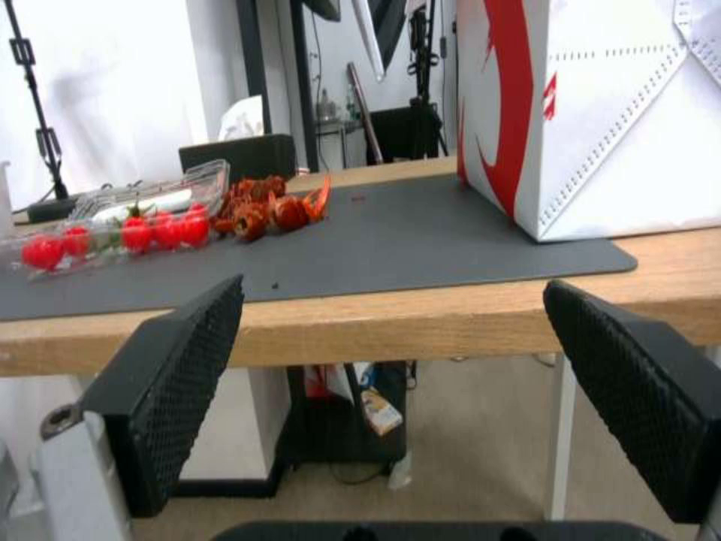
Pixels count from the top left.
Prompt: Which sits in front relative to the camera, pixel [473, 172] or pixel [457, 183]?
Response: Pixel [473, 172] is nearer the lens.

Prompt: Which sits in front relative to the camera, pixel [86, 365] or pixel [483, 105]?
Response: Pixel [86, 365] is nearer the lens.

Prompt: Which sits in front relative to the camera, pixel [562, 246] or pixel [486, 125]?
Response: Pixel [562, 246] is nearer the lens.

Prompt: I'd like the distance from the camera to pixel [200, 31]. Answer in m.
Response: 0.872 m.

Prompt: How far would I have to move to get from pixel [486, 125] to pixel [562, 246] in a straight line (m)?
Response: Best guess: 0.127 m.

